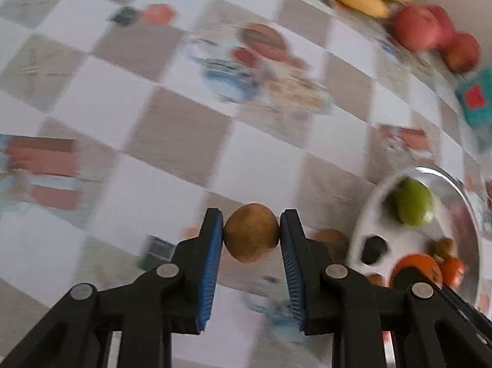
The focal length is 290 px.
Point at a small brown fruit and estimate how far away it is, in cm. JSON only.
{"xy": [251, 228], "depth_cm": 11.4}
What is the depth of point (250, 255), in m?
0.12
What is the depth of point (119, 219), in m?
0.17
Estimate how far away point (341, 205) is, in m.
0.24
